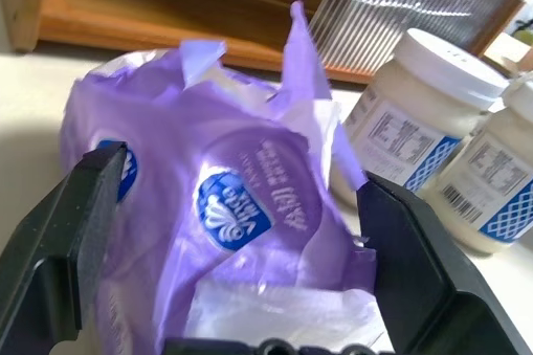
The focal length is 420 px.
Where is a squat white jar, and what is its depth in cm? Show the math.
Pixel: (427, 96)
Endpoints: (374, 78), (459, 141)
Size in pixels = sqrt((459 - 374)^2 + (141 - 78)^2) = 106 px
Real size: about 5.4 cm
Distance = focal length * real size / size in pixels = 420 * 5.4 / 106 = 21.4 cm
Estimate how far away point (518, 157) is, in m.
0.228
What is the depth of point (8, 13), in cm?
24.0
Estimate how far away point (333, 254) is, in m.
0.101
